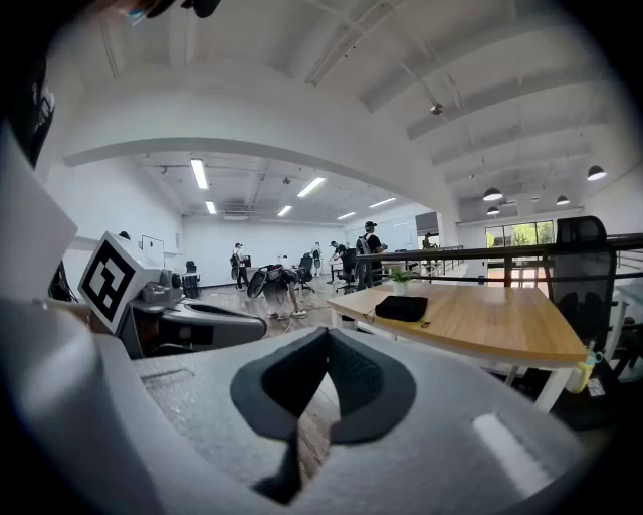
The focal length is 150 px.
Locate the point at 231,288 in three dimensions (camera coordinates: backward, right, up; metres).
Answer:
(-5.074, -3.490, -1.331)

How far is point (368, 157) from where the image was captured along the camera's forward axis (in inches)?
79.95

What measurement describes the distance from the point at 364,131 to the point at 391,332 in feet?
8.92

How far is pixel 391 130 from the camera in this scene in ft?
8.11

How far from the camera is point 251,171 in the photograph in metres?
3.43

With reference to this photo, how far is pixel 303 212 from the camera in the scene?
591.8 centimetres

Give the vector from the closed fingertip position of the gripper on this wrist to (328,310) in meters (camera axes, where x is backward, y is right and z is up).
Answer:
(-2.745, 0.064, -1.074)

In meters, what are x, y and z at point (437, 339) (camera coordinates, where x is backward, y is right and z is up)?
(-0.414, 0.390, -0.302)

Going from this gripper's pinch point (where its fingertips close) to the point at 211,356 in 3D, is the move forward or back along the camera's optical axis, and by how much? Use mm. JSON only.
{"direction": "back", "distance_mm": 54}

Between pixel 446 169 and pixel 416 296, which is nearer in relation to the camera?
pixel 416 296

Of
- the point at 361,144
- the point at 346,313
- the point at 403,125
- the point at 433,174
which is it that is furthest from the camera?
the point at 433,174

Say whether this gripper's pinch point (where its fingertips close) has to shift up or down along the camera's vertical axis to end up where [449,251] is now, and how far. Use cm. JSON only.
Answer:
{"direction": "up", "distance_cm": 5.8}

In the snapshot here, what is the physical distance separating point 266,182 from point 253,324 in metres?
5.14

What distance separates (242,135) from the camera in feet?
3.70

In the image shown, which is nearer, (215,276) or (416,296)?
(416,296)

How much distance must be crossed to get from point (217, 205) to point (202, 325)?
663.3 cm

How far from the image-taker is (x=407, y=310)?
65.3 cm

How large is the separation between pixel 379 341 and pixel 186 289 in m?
6.05

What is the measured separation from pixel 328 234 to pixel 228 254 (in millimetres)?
4121

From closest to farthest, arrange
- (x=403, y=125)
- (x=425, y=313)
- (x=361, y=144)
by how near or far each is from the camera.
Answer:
(x=425, y=313), (x=361, y=144), (x=403, y=125)

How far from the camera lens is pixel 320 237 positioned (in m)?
6.26

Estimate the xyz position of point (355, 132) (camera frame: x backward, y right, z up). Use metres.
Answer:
(-1.906, 0.449, 1.800)

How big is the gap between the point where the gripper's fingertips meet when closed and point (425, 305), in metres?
0.80

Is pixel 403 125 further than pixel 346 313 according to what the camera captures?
Yes

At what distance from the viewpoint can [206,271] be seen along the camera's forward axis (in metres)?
4.97

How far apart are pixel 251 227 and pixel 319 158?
5078mm

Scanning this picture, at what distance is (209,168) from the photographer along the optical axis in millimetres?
2949
